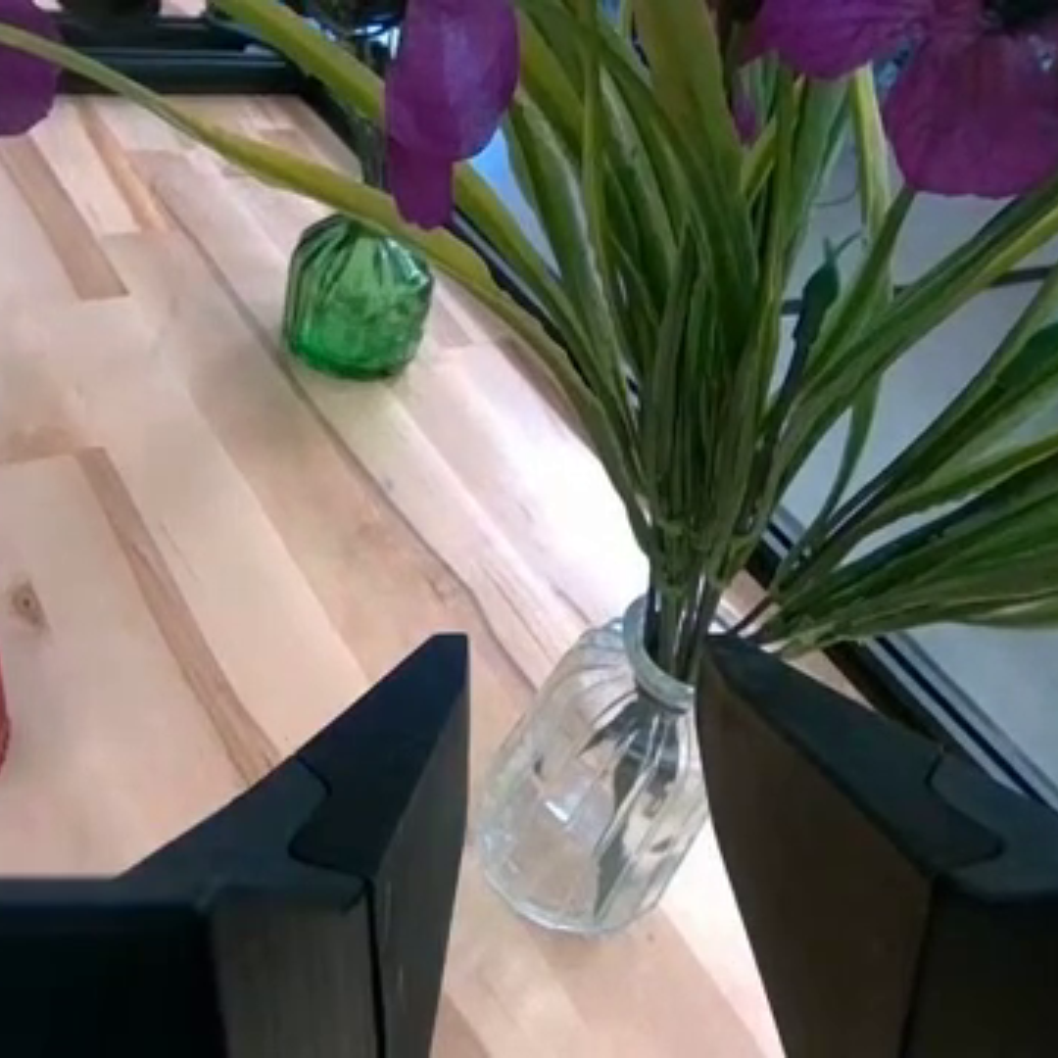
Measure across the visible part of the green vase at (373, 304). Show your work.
True size ≈ 6.4 cm
Edge pixels: (289, 282), (425, 319)
Apparent size = √((425 - 289)² + (319 - 282)²) = 141 px
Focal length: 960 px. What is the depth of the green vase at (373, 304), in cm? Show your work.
Distance = focal length · true size / apparent size = 960 · 6.4 / 141 = 43.6 cm
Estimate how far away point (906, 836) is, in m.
0.064
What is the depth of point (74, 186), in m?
0.501
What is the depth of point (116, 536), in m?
0.352
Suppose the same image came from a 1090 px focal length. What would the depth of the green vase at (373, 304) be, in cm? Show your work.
Distance = focal length · true size / apparent size = 1090 · 6.4 / 141 = 49.5 cm
